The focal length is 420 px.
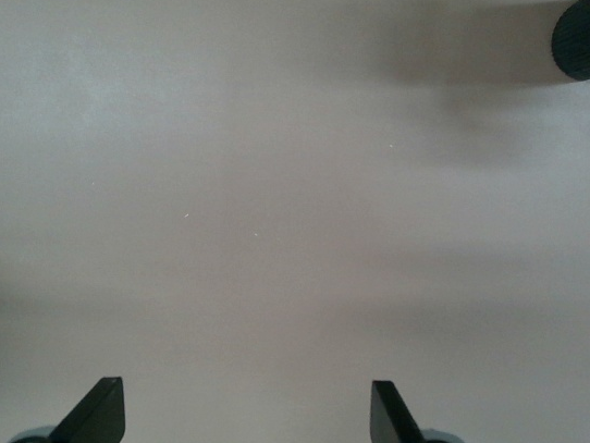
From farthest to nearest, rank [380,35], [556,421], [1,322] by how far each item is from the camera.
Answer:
1. [556,421]
2. [1,322]
3. [380,35]

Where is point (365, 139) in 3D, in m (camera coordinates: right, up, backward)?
(0.091, 0.106, -0.557)

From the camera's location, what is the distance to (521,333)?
608 millimetres

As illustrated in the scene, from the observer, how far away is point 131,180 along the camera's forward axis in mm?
557

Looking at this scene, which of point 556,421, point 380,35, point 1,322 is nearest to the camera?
point 380,35

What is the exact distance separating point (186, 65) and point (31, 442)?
1.637ft

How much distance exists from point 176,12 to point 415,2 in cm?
29.5

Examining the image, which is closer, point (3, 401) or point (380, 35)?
point (380, 35)

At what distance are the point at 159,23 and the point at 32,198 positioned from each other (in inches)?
11.35

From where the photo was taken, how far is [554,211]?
1.904 feet

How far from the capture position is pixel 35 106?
538mm

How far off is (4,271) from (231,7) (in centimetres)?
47.4

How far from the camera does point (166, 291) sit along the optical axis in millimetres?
584

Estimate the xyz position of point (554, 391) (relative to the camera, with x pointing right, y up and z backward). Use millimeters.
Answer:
(385, -252, -624)

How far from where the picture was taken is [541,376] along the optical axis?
620 millimetres

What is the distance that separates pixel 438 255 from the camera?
586 millimetres

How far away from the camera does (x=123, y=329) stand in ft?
1.94

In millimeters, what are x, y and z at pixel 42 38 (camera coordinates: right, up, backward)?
(-319, 232, -525)

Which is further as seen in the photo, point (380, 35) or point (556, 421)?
point (556, 421)

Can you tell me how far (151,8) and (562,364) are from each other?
0.75m

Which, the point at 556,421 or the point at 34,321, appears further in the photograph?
the point at 556,421

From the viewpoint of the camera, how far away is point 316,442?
2.063ft

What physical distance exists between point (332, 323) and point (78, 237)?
374mm
